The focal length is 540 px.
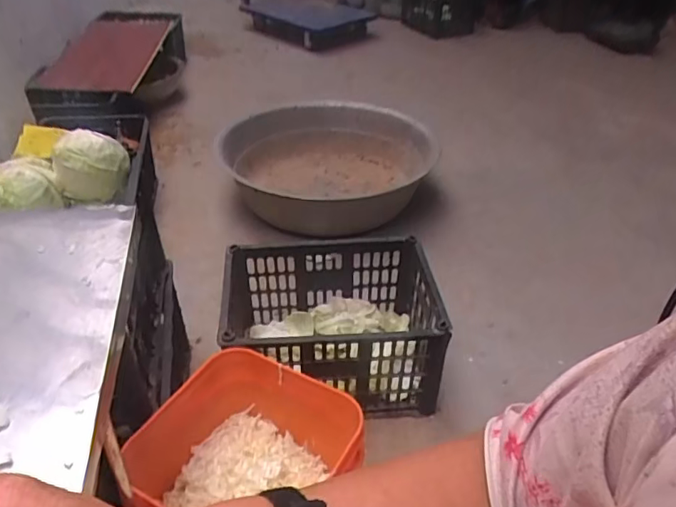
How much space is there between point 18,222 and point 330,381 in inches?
31.67

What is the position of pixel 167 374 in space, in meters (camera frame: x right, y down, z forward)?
(-0.341, 0.242, 1.077)

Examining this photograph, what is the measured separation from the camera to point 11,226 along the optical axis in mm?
493

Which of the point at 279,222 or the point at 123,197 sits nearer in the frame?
the point at 123,197

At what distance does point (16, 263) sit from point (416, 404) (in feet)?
3.237

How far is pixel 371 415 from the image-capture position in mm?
1246

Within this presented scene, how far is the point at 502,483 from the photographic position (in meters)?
0.314

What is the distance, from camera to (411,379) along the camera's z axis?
1.218 metres

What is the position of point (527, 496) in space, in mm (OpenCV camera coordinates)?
(105, 135, 298)

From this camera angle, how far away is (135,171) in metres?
1.065

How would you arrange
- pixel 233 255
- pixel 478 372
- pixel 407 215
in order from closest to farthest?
pixel 233 255 < pixel 478 372 < pixel 407 215

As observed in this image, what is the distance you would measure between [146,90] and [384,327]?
1.728 m

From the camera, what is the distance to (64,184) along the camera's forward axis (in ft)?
3.217

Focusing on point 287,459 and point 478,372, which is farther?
point 478,372

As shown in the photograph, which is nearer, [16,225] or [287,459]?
[16,225]

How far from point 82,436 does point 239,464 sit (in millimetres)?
652

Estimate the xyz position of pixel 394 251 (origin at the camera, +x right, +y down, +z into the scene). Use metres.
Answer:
(0.144, -0.005, 1.365)

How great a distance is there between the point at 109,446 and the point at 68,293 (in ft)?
0.892

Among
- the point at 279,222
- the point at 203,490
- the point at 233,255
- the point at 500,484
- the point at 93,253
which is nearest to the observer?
the point at 500,484

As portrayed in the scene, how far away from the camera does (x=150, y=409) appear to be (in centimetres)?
88.3

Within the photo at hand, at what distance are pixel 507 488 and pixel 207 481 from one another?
0.753 metres

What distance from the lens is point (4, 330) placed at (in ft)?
1.308

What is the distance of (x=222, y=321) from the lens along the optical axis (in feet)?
3.571
